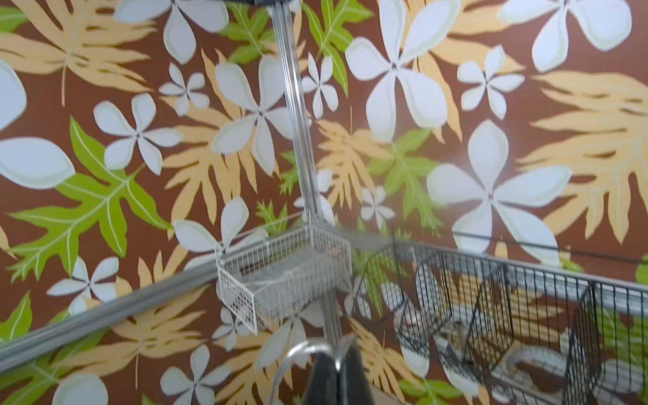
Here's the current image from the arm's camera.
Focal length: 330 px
Query: Tell me how far into the scene pixel 530,239 sits, measured from the camera. Reply in plain English.
Result: The depth of pixel 530,239 is 19.9 inches.
Query: Tell me how far into the scene pixel 530,15 sits, measured from the camera. Reply in plain English.
Result: The depth of pixel 530,15 is 16.4 inches.
Query: Tell me how far into the scene pixel 546,167 sits, measured from the camera. Reply in plain English.
Result: The depth of pixel 546,167 is 18.1 inches.
